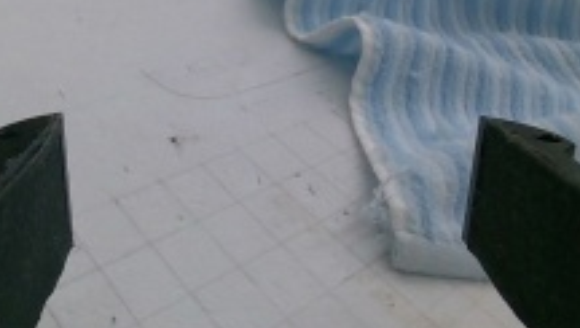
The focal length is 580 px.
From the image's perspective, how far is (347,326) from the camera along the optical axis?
190mm

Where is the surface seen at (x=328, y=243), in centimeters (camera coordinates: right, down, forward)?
(1.3, 2.8, 21.5)

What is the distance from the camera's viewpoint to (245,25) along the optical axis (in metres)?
0.334

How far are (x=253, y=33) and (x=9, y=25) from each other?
5.23 inches

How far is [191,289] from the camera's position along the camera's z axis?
0.187 m

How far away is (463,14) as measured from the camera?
368mm

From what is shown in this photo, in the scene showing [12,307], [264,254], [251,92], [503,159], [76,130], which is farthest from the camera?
[251,92]

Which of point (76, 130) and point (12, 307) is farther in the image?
point (76, 130)

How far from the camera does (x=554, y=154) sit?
91 millimetres

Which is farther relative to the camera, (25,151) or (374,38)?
(374,38)

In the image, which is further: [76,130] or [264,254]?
[76,130]

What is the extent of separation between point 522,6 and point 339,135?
0.181 m

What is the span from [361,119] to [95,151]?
0.124 meters

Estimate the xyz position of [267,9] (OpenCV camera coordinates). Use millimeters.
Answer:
(-15, -95, 354)

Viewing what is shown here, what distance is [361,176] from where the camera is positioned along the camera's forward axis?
24.9 cm

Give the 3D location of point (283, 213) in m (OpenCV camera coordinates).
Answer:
(-0.003, 0.018, 0.222)

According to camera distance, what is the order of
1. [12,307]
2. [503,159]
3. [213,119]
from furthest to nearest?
[213,119], [503,159], [12,307]

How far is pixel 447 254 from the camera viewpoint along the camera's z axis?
0.705 feet

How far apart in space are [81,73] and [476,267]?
0.186 m

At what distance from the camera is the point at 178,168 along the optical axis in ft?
0.749

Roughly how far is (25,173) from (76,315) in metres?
0.104

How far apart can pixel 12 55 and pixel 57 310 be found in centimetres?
14.9

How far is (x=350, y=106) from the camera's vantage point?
11.20 inches
